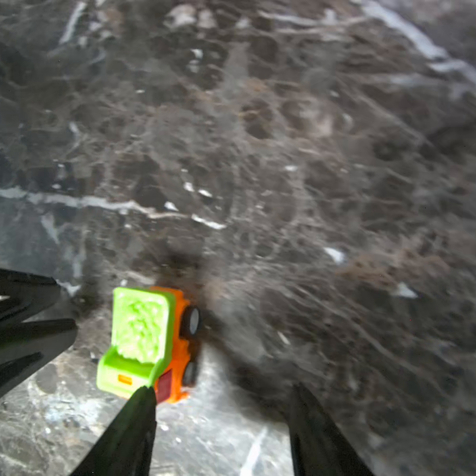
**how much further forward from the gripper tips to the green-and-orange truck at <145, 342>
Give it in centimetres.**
1.6

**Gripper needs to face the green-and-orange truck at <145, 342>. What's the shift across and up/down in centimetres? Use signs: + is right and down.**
-2.9, -0.8

